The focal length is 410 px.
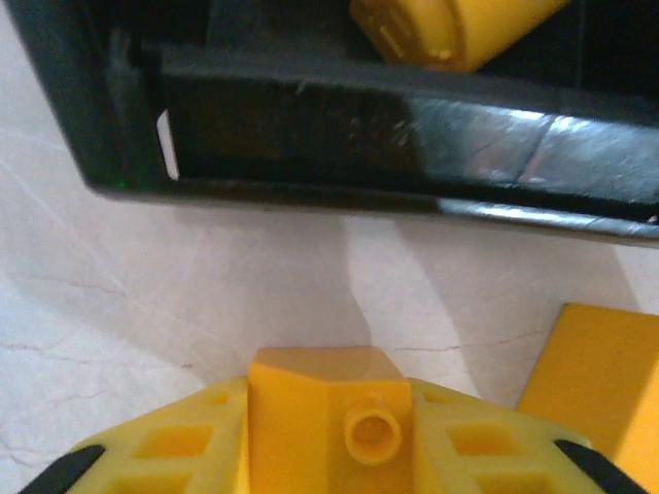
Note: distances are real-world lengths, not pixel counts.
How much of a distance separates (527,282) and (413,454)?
6.0cm

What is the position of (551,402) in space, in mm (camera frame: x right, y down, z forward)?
(53, 36, 94)

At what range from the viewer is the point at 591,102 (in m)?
0.06

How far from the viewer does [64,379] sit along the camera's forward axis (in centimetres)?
9.6

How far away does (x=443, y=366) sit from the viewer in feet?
0.34

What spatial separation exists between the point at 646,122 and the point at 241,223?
3.22 inches

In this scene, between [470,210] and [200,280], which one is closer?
[470,210]

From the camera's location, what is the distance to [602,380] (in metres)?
0.08

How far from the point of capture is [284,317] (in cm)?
10.1

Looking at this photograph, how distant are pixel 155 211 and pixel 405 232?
2.46 inches

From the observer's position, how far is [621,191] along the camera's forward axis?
2.82 inches

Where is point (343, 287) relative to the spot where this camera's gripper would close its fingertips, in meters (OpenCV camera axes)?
(0.004, -0.025, 0.009)

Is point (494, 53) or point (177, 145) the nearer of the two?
point (177, 145)

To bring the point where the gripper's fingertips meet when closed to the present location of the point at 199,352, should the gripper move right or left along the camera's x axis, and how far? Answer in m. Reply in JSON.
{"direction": "left", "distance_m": 0.031}

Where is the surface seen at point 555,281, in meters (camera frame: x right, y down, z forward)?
(0.062, 0.009, 0.107)

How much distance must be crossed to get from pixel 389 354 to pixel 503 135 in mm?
60

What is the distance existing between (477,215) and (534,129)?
0.02 metres

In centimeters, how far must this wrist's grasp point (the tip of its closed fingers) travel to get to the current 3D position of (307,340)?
1.6

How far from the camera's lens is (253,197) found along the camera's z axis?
0.07 metres

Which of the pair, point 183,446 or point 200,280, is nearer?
point 183,446

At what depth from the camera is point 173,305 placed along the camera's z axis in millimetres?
98

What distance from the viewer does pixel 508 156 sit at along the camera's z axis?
0.07 m

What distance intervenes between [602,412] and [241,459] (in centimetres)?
7.1

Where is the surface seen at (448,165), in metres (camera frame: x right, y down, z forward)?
(0.021, -0.014, 0.069)
